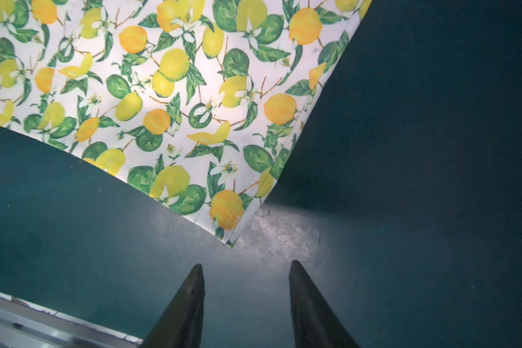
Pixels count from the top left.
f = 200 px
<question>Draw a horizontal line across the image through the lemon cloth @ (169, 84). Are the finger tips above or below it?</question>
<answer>The finger tips appear below the lemon cloth @ (169, 84) in the image.</answer>
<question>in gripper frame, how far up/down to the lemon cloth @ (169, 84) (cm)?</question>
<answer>Shift 7.0 centimetres up.</answer>
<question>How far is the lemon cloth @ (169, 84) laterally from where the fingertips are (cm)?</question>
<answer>Looks like 5.9 centimetres to the left.</answer>
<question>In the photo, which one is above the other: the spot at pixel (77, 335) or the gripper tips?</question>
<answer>In the photo, the gripper tips are above the spot at pixel (77, 335).</answer>
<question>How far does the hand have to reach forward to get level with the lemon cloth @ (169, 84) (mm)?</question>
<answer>100 millimetres along the approach axis.</answer>
